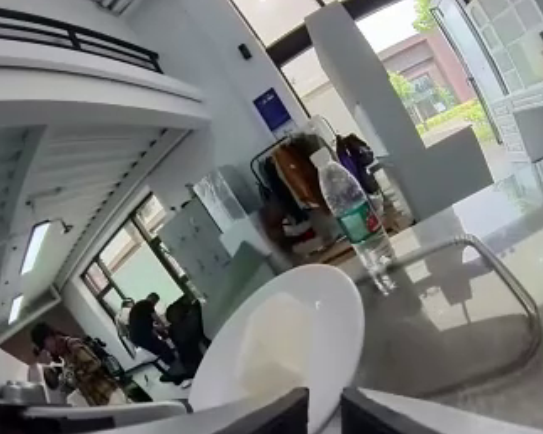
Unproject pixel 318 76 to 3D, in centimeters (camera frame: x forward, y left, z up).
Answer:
(318.8, -55.5, 186.6)

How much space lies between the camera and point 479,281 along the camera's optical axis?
0.221m

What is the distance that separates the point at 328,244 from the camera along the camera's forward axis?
2728mm

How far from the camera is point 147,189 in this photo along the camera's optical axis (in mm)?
4038

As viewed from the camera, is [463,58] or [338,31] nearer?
[338,31]

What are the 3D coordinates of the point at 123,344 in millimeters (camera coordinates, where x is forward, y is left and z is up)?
(4533, 3105, -2412)

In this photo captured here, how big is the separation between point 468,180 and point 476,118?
2.589m

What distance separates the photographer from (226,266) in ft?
10.475

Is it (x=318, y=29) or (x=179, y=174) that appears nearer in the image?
(x=318, y=29)

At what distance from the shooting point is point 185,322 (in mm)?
2143

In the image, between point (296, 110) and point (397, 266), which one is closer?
point (397, 266)

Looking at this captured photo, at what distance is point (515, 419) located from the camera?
8.4 centimetres

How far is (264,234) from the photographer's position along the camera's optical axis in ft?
9.660

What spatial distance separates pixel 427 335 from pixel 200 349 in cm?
248.9

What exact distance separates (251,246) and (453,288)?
9.050 ft

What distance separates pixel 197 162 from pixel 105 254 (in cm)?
306.5

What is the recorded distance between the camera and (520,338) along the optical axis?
128 millimetres
